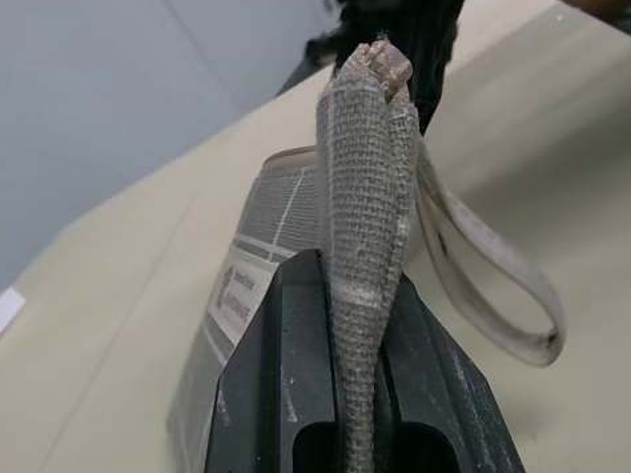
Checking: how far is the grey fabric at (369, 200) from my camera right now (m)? 0.071 meters.
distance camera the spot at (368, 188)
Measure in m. 0.071 meters.
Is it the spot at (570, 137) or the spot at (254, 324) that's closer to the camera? The spot at (254, 324).
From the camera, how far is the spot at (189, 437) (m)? 0.227 meters.
